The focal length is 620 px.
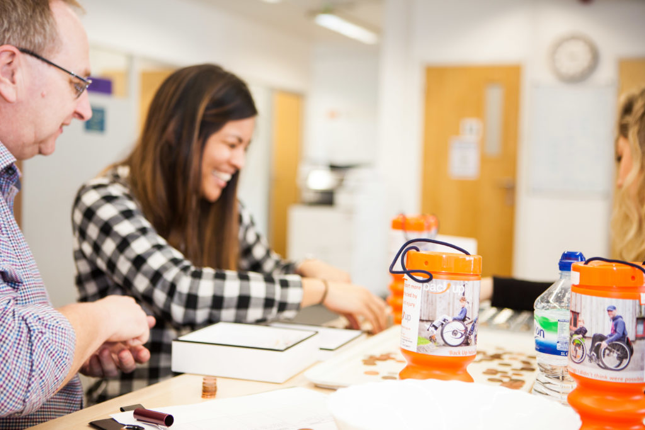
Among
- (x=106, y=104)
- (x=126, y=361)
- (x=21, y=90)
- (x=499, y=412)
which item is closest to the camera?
(x=499, y=412)

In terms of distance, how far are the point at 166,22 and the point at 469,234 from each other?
3.38 meters

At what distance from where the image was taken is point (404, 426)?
0.71m

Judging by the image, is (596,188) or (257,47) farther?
(257,47)

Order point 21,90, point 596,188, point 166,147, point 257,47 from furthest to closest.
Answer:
point 257,47 > point 596,188 > point 166,147 > point 21,90

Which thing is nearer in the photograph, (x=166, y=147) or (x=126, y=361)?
(x=126, y=361)

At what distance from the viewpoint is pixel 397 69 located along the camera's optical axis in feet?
18.5

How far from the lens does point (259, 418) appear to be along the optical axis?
90cm

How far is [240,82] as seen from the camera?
5.51ft

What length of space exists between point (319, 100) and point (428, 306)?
747cm

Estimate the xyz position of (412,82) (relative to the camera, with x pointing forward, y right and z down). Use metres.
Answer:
(5.62, 0.82, -1.21)

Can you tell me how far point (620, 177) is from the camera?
1453 millimetres

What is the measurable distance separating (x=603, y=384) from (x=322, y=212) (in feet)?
15.6

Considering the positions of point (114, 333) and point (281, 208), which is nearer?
point (114, 333)

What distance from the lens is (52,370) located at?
32.3 inches

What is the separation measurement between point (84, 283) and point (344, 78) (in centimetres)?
689

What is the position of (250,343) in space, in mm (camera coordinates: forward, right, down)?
(1229, -144, 256)

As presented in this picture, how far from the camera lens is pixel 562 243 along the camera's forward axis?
17.2 ft

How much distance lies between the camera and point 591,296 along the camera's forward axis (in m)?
0.76

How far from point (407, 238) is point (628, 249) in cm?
52

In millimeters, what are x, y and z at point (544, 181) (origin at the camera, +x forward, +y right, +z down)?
(5273, 1901, -286)

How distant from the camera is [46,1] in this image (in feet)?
3.30

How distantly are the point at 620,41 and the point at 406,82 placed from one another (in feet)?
5.86
